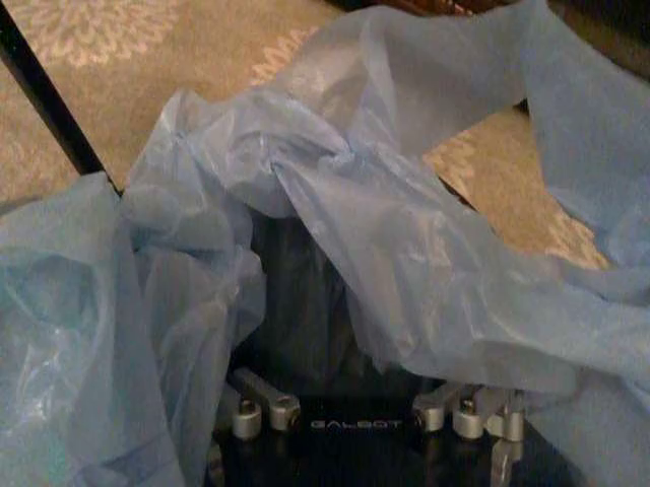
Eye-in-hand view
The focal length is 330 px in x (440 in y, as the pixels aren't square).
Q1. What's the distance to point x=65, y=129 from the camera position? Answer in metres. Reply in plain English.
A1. Its depth is about 0.267 meters.

